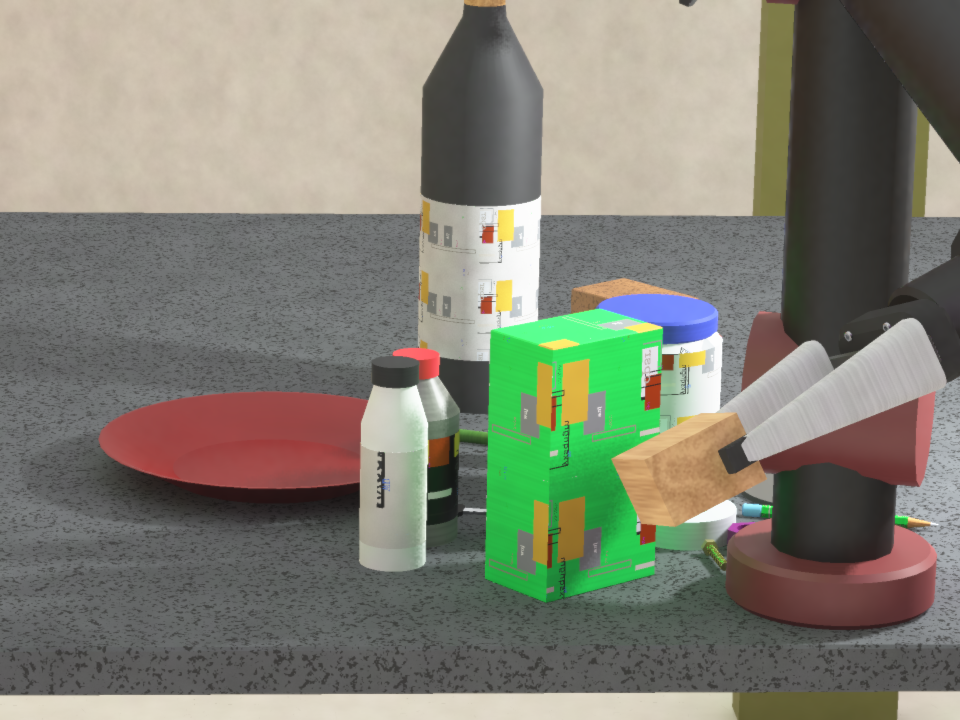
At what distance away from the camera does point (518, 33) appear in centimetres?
598.8

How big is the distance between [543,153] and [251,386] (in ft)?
11.14

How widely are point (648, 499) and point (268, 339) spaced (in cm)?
117.0

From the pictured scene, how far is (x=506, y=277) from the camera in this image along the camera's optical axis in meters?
2.58

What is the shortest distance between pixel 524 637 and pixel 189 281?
3.001ft

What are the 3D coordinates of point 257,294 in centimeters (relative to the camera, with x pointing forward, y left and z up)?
(293.3, 18.3, 5.4)

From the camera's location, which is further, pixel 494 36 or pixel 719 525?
pixel 494 36

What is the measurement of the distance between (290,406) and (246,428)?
0.04 m

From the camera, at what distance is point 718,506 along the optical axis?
2.33 meters

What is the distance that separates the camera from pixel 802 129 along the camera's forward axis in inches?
83.32

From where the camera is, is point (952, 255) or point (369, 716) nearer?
point (952, 255)

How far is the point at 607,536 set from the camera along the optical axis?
2212 millimetres

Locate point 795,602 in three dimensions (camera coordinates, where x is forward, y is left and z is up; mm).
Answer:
(2150, -191, -147)

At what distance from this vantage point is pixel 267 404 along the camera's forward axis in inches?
100.00

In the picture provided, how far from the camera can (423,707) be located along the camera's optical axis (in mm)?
4088

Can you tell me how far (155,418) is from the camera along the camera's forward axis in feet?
8.20

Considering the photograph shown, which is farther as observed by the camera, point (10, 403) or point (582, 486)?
point (10, 403)
